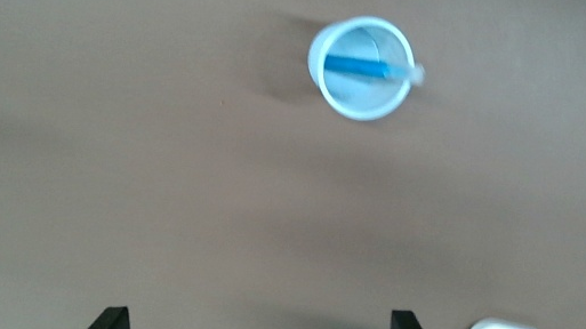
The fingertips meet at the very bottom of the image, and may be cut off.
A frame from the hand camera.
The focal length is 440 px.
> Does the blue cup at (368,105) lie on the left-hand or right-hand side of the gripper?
right
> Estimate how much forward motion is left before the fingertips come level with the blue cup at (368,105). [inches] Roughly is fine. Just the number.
11
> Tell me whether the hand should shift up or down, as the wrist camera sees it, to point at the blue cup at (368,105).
up
